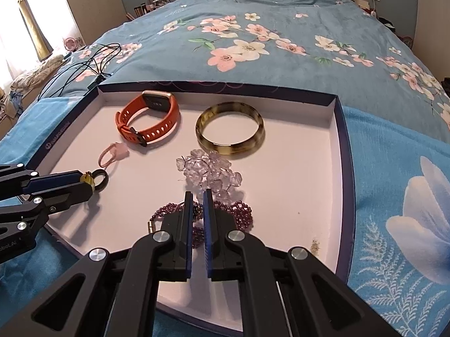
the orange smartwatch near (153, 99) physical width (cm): 6.5
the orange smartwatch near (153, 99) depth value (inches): 8.5
